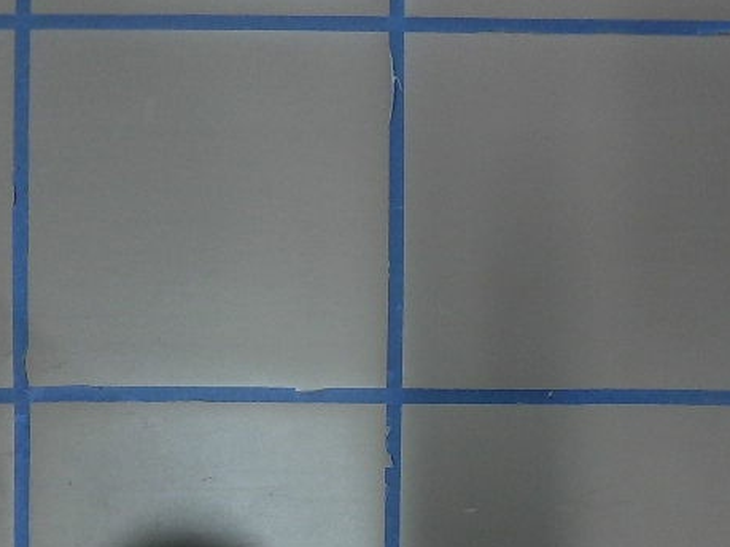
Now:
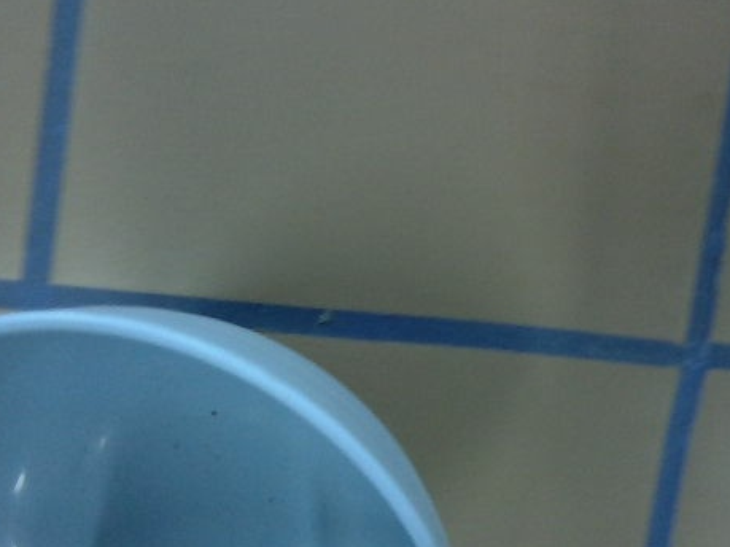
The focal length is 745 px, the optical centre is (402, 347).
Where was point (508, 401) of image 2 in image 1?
[658, 433]
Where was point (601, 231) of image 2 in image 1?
[702, 331]
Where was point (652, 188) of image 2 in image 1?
[729, 304]
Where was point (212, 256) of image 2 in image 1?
[484, 365]
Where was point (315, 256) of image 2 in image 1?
[541, 360]
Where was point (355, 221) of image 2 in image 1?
[561, 339]
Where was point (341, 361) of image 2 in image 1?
[559, 417]
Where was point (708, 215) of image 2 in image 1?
out of view
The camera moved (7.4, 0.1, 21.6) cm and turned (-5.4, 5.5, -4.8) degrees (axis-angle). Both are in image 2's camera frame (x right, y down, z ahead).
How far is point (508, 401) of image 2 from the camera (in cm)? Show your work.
In image 1: (658, 433)
Lens distortion: small
Corrected for the turn = (658, 433) rotated by (5.4, -5.5, 4.8) degrees = (574, 378)
Disparity in x = 574 − 508 = 66 px
Pixels from centre = 574 − 402 = 172 px
Depth = (focal length × move right − pixels from centre × move ahead) ÷ disparity = (745 × 7.4 − 172 × 21.6) ÷ 66 = (5513 − 3715.2) ÷ 66 = 1797.8 ÷ 66 = 27.2 cm
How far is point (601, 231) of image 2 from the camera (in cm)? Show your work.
In image 1: (702, 331)
Lens distortion: small
Corrected for the turn = (702, 331) rotated by (5.4, -5.5, 4.8) degrees = (626, 284)
Disparity in y = 284 − 231 = 53 px
Pixels from centre = 284 − 347 = -63 px
Depth = (focal length × move down − pixels from centre × move ahead) ÷ disparity = (745 × 0.1 − (-63) × 21.6) ÷ 53 = (74.5 − (-1360.8)) ÷ 53 = 1435.3 ÷ 53 = 27.1 cm
